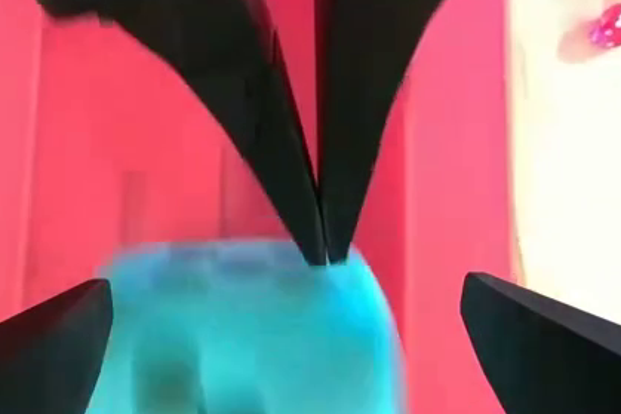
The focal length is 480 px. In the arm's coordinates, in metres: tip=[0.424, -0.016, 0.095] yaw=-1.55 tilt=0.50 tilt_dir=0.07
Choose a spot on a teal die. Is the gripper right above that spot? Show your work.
Teal die: pixel (243, 368)
Spot straight below the gripper: (295, 302)
Error right in the picture ≈ -0.013 m
Error up in the picture ≈ -0.017 m
Picture right, in the arm's axes = (cos(yaw), sin(yaw)) = (cos(-1.55), sin(-1.55)) = (0.021, -1.000)
Picture up, in the arm's axes = (-sin(yaw), cos(yaw)) = (1.000, 0.021)
Move = error right × picture right + error up × picture up = -0.013 × (0.021, -1.000) + (-0.017) × (1.000, 0.021) = (-0.017, 0.013) m
New position = tip + move = (0.424, -0.016) + (-0.017, 0.013) = (0.407, -0.003) m
Distance to move = √((-0.017)² + 0.013²) = 0.021 m
Lined up (within 0.02 m)? 0.021 ≥ 0.02, so no
